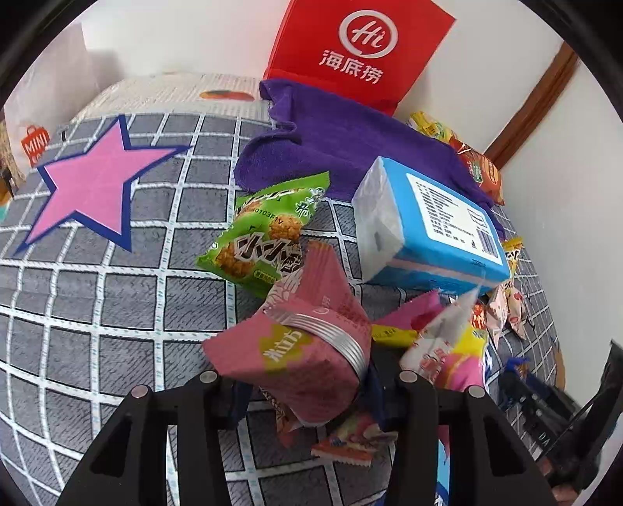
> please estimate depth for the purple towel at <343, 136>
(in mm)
Around 278 millimeters.
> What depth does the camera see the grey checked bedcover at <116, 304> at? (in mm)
Around 105 millimeters.
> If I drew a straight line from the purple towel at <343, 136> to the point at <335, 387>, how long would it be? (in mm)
Around 298 millimeters.
